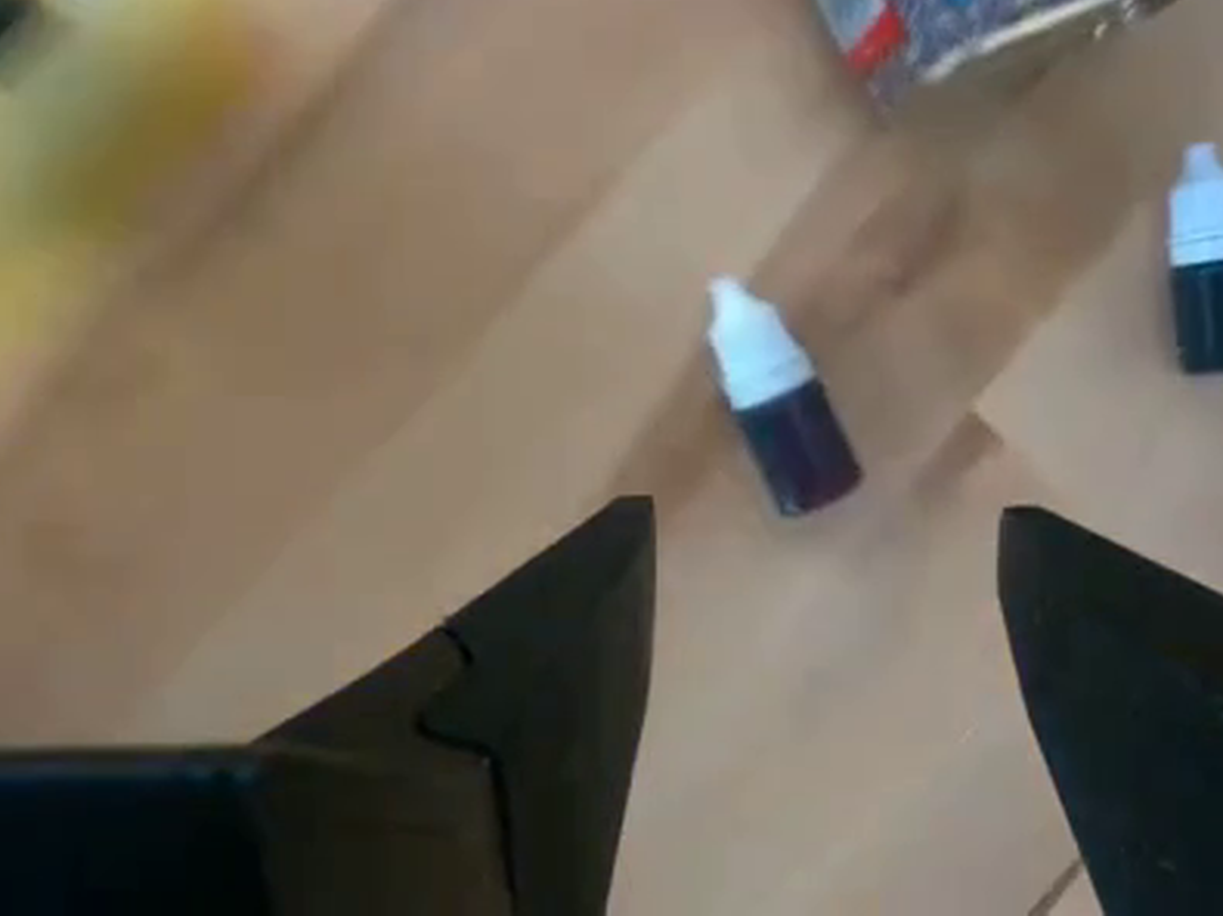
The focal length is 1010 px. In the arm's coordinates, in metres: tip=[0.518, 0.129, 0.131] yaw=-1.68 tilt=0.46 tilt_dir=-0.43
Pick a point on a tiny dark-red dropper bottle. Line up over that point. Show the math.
Tiny dark-red dropper bottle: pixel (769, 379)
Going straight down, the gripper lands at: (715, 503)
Gap right in the image ≈ 0.008 m
Gap up in the image ≈ 0.025 m
Image right, in the arm's axes = (cos(yaw), sin(yaw)) = (cos(-1.68), sin(-1.68)) = (-0.109, -0.994)
Image up, in the arm's axes = (-sin(yaw), cos(yaw)) = (0.994, -0.109)
Move = gap right × image right + gap up × image up = 0.008 × (-0.109, -0.994) + 0.025 × (0.994, -0.109) = (0.024, -0.011) m
Goal = tip + move = (0.518, 0.129) + (0.024, -0.011) = (0.542, 0.118) m
Distance to move = √(0.024² + (-0.011)²) = 0.026 m
Lined up before moving (within 0.02 m)? 0.026 ≥ 0.02, so no
